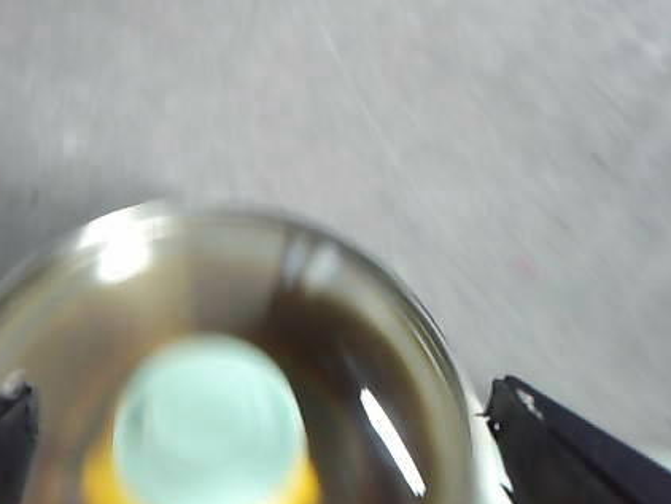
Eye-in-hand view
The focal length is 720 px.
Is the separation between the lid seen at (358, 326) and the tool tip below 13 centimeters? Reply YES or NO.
YES
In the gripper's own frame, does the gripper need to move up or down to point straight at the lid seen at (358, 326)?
down
